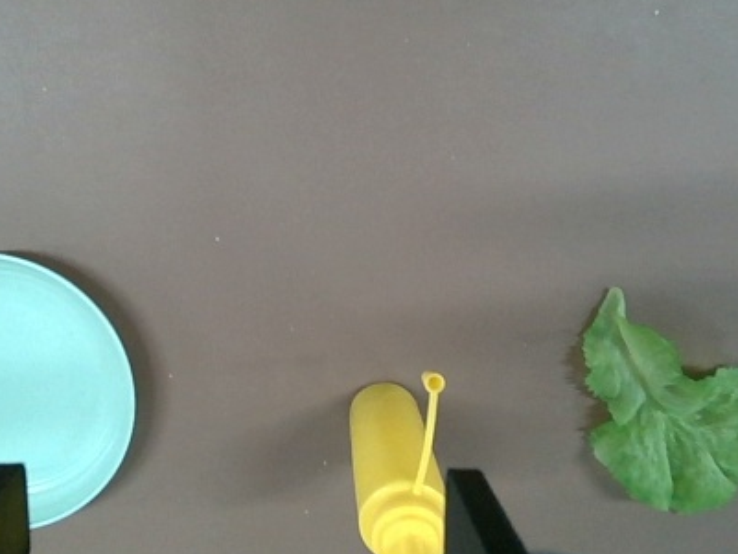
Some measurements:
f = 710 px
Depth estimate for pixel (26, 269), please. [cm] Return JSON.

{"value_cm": 44.9}

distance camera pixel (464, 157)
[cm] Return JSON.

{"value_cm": 46.8}

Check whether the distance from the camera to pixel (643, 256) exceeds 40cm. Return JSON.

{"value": true}

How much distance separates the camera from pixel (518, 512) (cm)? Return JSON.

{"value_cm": 53.2}

